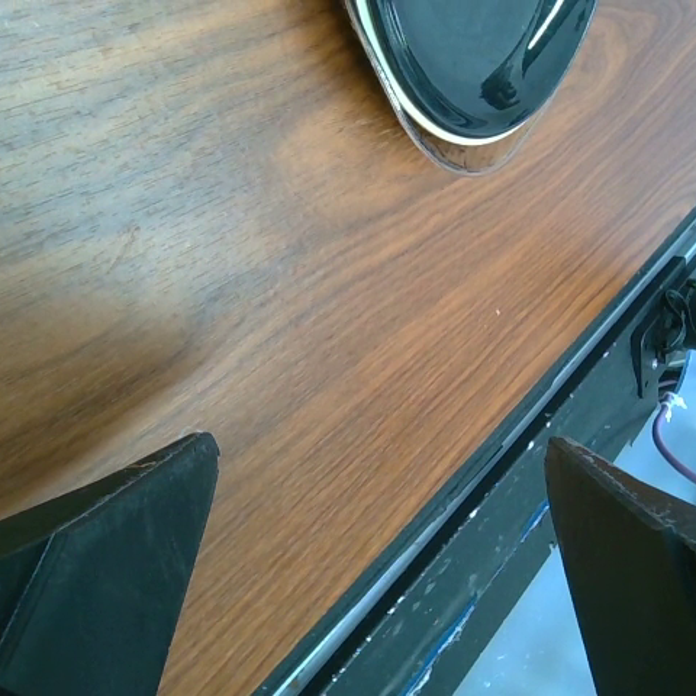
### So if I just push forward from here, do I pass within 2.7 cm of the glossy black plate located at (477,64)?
No

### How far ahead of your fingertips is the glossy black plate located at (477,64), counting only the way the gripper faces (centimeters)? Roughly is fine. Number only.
16

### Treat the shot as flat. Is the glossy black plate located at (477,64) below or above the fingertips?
Above

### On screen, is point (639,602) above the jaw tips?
No

